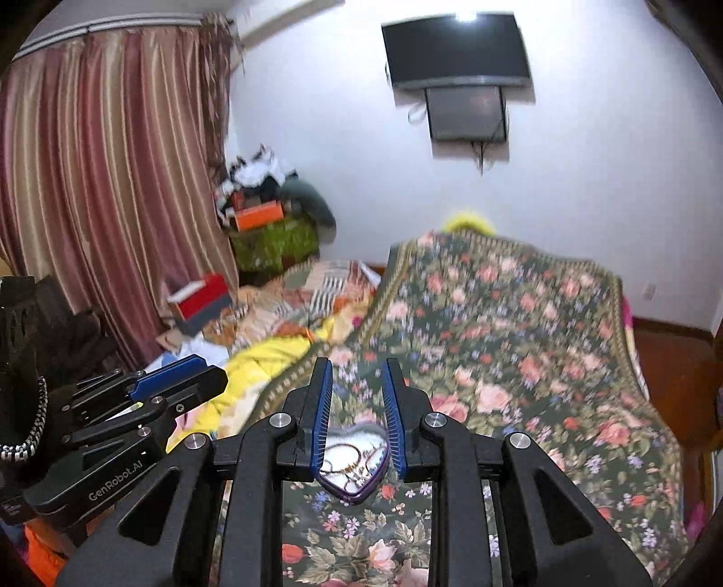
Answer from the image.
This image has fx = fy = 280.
[request] If you measured straight from the spot at pixel [349, 110] to the spot at pixel [302, 167] with a ruler, what would you get?
[A] 52.8 centimeters [B] 37.4 centimeters [C] 74.6 centimeters
[reply] A
[request] what depth is the spot at pixel [302, 167] at
[A] 174.1 centimeters [B] 110.2 centimeters
[reply] A
[request] Distance of the spot at pixel [463, 308] from the lens?
[A] 33.3 centimeters [B] 8.4 centimeters [C] 66.3 centimeters [D] 16.8 centimeters
[reply] C
[request] Depth difference? the spot at pixel [402, 165] vs. the spot at pixel [566, 392].
[A] 193.7 centimeters [B] 108.7 centimeters [C] 61.0 centimeters
[reply] B
[request] Along the viewing direction, how far away is the spot at pixel [299, 511]?
[A] 10.4 centimeters [B] 15.9 centimeters [C] 24.2 centimeters
[reply] C
[request] What distance separates the spot at pixel [349, 110] from the camera?
[A] 139.5 centimeters [B] 85.2 centimeters [C] 31.7 centimeters [D] 52.0 centimeters
[reply] A
[request] What distance is there between the spot at pixel [454, 309] and the spot at pixel [566, 392]?
[A] 335.4 centimeters [B] 159.4 centimeters [C] 36.0 centimeters [D] 75.7 centimeters
[reply] C
